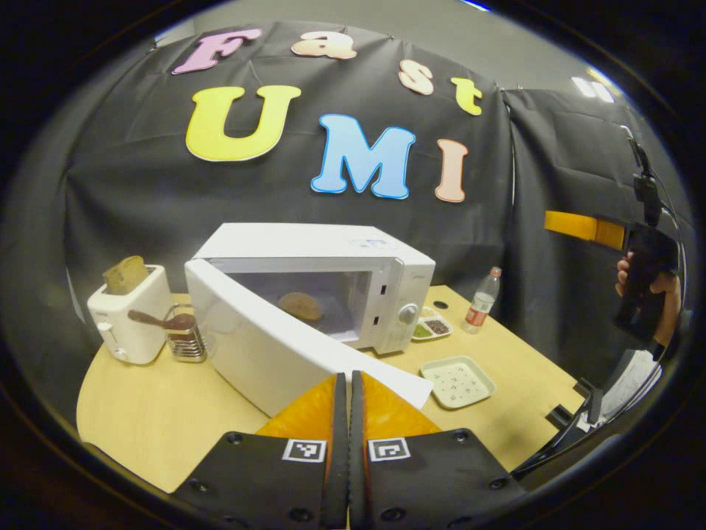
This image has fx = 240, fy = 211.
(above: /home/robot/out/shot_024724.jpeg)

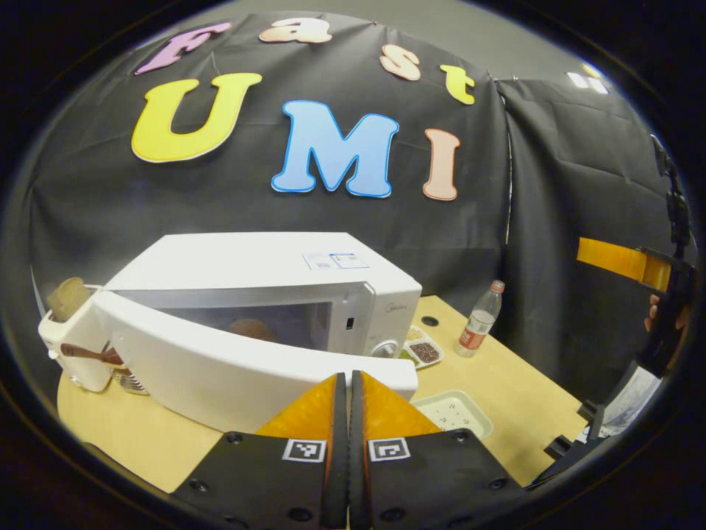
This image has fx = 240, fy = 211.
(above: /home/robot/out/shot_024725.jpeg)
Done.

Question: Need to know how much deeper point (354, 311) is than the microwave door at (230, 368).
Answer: 18.3 cm

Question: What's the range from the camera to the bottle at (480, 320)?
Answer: 47.5 cm

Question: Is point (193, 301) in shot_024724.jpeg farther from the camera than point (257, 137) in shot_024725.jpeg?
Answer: No

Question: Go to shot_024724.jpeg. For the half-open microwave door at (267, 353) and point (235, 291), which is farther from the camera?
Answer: Point (235, 291)

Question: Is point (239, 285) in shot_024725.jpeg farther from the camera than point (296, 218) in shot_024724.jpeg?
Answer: No

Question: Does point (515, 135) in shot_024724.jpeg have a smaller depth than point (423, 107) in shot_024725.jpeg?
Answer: No

